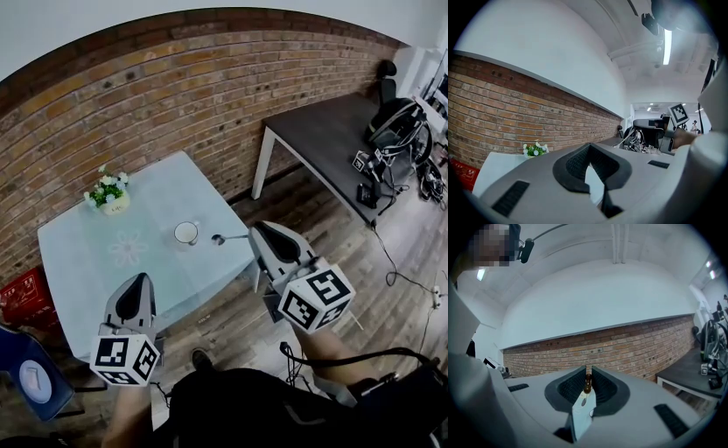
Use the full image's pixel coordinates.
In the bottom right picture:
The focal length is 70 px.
Operator: Are the camera and point (531,364) separated by more than 50 cm?
Robot: yes
Operator: Which is at less depth: point (590,296) or point (562,283)?
Robot: point (590,296)
Operator: I'd like to know the distance between point (637,340) and point (595,343). Report lengths in cm.
Robot: 49.8 cm
Operator: So how far is point (555,315) from point (590,296)? Report lengths in cm.
Robot: 51.4 cm
Operator: From where this photo was taken, how far away is point (555,315)? Report lengths in cm.
Robot: 78.1 cm
Operator: What's the camera's distance to point (595,343)? Report lengths in cm.
Robot: 74.9 cm
Operator: Point (585,314) — depth? Report lengths in cm.
Robot: 70.1 cm
